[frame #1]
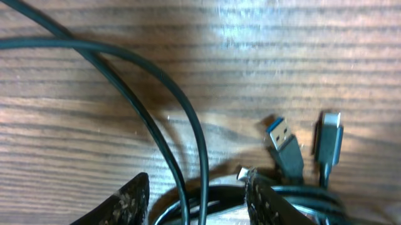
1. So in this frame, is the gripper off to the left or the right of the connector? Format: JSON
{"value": "left"}
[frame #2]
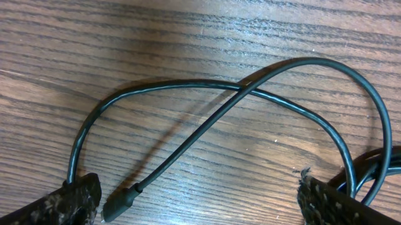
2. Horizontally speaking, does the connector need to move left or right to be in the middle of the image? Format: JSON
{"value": "right"}
